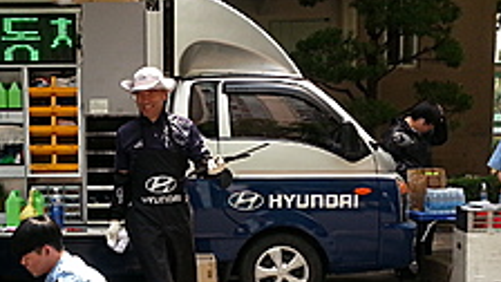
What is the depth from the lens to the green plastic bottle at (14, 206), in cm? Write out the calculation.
Opposite edges: (18, 190), (8, 227)
Real size across the line of sight ≈ 30.4 cm
Apparent size = √((18 − 8)² + (227 − 190)²) = 38 px
Focal length ≈ 940 px
Distance = focal length × real size / apparent size = 940 × 30.4 / 38 = 752.0 cm
